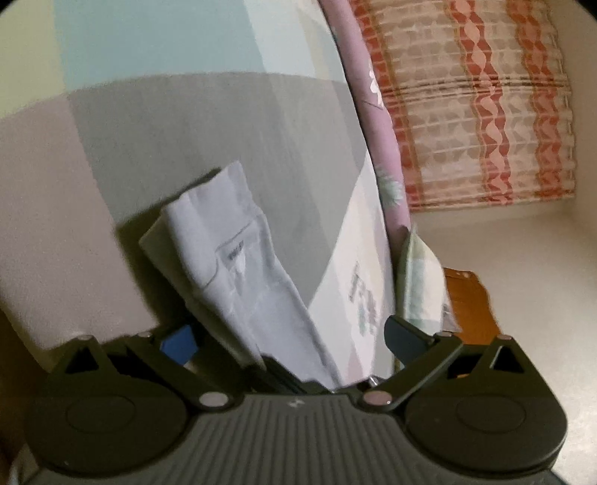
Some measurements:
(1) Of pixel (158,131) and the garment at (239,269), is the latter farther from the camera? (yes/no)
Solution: yes
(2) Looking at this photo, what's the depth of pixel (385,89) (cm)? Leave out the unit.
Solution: 206.3
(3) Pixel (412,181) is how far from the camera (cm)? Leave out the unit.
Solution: 245.6
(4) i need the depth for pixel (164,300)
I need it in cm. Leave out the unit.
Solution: 11.5
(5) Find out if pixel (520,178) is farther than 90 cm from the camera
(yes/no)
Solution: yes
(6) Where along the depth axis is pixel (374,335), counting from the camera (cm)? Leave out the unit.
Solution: 57.0
